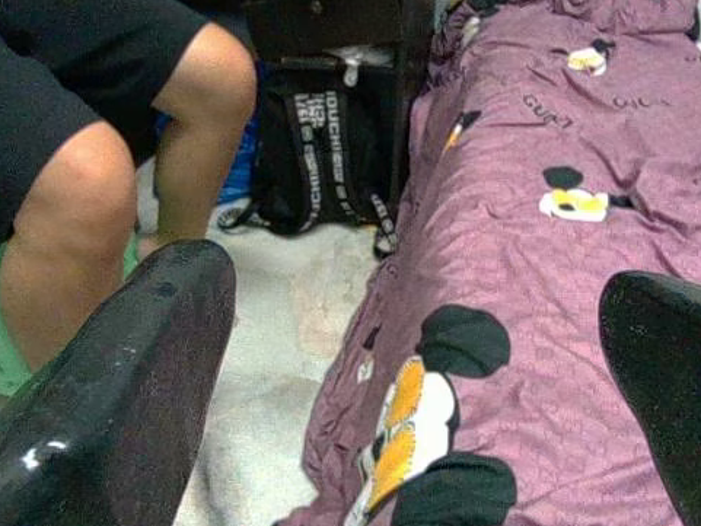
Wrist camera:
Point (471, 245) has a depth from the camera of 0.69 m.
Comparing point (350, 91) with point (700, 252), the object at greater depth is point (350, 91).
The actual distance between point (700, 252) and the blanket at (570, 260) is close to 0.15 m.
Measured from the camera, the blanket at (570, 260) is 0.66 m away.
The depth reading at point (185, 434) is 0.08 m.
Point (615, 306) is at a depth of 0.10 m.
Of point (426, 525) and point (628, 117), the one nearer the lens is point (426, 525).
